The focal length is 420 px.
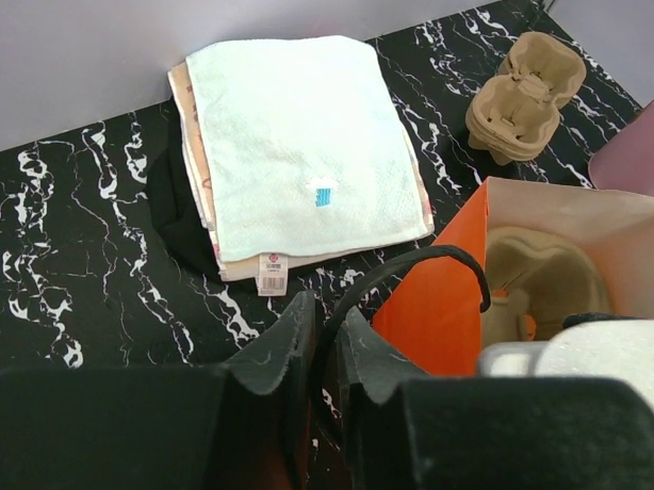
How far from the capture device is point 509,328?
0.269 m

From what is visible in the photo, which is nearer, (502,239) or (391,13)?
(502,239)

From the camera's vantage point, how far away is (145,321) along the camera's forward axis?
41.5 centimetres

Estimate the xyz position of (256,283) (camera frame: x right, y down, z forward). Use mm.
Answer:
(-74, 41, 437)

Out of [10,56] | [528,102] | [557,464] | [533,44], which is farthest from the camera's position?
[533,44]

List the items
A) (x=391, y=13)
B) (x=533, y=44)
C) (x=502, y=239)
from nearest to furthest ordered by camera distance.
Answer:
(x=502, y=239) → (x=533, y=44) → (x=391, y=13)

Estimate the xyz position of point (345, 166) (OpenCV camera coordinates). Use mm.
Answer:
(22, -90, 482)

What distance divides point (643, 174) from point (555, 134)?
132 millimetres

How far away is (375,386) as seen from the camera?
69 mm

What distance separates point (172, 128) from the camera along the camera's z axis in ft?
1.611

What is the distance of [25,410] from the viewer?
0.106 feet

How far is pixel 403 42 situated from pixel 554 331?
53.2 centimetres

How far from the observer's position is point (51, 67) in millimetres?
424

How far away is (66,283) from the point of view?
421 mm

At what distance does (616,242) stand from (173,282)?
38.7 cm

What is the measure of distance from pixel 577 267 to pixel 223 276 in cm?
30.9

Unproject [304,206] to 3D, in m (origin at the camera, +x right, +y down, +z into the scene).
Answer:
(-0.025, -0.043, 0.463)

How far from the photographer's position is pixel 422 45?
64.5 centimetres

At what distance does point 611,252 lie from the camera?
9.57 inches

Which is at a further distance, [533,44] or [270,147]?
[533,44]

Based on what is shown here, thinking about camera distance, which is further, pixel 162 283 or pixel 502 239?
pixel 162 283

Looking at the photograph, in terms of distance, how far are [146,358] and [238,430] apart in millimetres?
402

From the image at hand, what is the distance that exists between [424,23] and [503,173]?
0.963 feet
